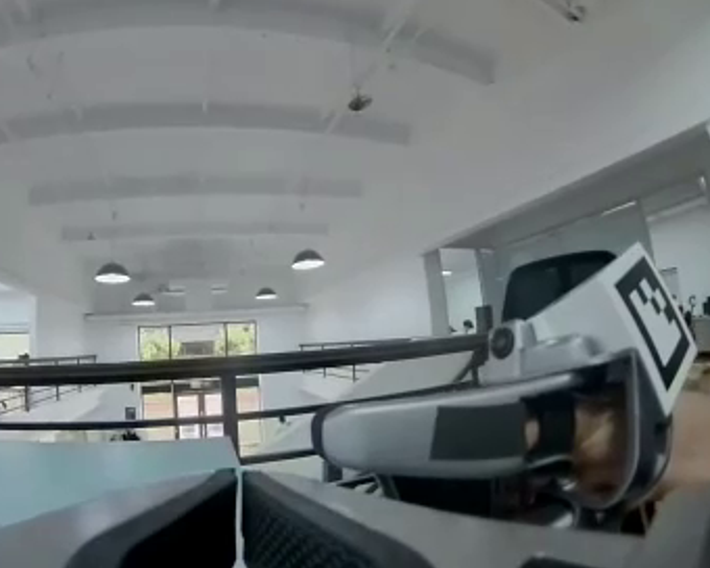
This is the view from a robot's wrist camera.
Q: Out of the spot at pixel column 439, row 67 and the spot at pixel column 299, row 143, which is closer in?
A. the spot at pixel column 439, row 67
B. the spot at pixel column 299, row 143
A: A.
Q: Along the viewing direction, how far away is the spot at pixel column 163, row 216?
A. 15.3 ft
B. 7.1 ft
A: A.
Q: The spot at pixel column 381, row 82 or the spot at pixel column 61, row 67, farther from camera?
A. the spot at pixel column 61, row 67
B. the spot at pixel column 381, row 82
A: B.
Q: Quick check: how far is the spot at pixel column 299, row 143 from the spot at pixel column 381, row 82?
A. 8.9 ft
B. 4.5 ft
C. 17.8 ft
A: B.
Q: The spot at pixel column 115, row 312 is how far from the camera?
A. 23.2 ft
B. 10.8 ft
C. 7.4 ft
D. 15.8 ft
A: D.
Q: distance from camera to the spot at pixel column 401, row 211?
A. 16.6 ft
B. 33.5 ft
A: A.
